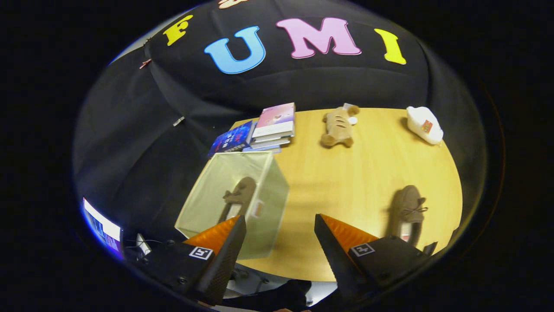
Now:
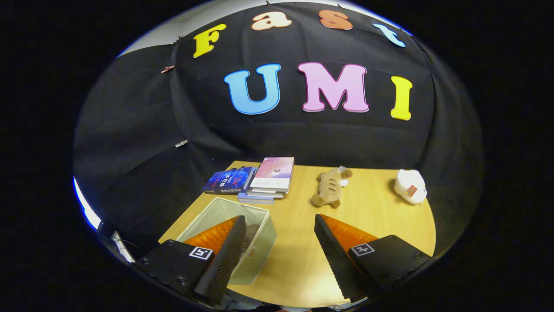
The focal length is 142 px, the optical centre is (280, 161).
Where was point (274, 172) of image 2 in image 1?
[275, 118]
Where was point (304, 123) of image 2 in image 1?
[297, 69]
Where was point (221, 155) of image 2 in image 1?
[221, 121]
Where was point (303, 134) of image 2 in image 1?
[298, 81]
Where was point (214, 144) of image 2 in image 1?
[212, 113]
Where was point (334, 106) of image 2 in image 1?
[324, 51]
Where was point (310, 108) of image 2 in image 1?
[300, 56]
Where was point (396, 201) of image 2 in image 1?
[413, 139]
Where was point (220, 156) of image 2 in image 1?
[221, 122]
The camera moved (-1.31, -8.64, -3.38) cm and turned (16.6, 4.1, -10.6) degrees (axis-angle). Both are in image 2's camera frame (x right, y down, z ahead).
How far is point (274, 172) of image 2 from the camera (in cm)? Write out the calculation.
Same point in image 1: (275, 118)
Lens distortion: too large to triangulate
Estimated depth ≈ 63.7 cm
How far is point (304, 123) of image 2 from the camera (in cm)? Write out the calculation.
Same point in image 1: (297, 69)
Lens distortion: too large to triangulate
Estimated depth ≈ 73.9 cm
